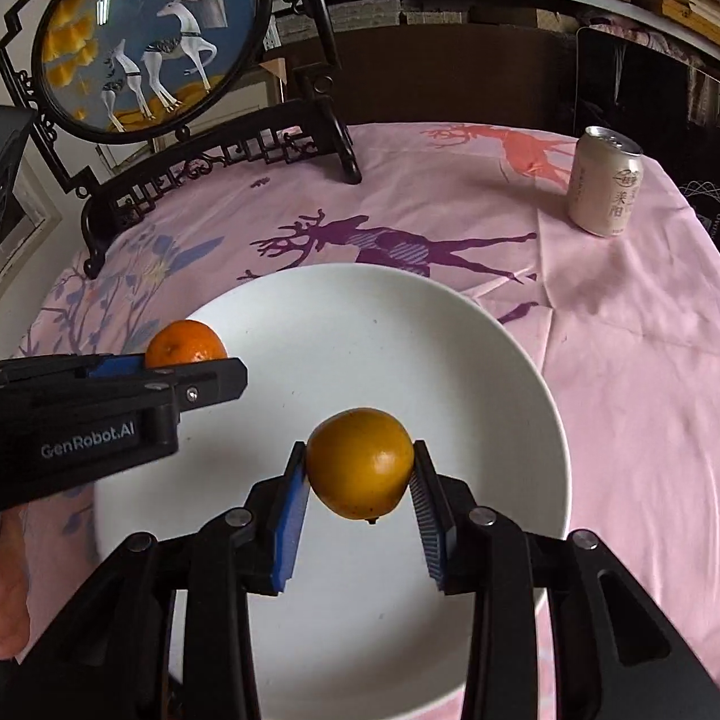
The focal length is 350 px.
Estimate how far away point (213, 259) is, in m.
0.299
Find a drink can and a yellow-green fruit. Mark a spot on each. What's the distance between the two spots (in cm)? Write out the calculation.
Drink can: at (608, 170), depth: about 19.3 cm
Yellow-green fruit: at (359, 452), depth: about 9.7 cm
Gap in the image plane: about 26.4 cm
Depth gap = 19.3 - 9.7 = 9.6 cm
Distance = sqrt(gap in the image plane^2 + depth gap^2) = sqrt(26.4^2 + 9.6^2) = 28.1 cm
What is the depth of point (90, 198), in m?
0.337
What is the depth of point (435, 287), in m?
0.194
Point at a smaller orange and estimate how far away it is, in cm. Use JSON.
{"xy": [185, 342], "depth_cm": 13.8}
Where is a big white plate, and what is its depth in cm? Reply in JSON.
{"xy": [361, 642], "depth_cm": 12.5}
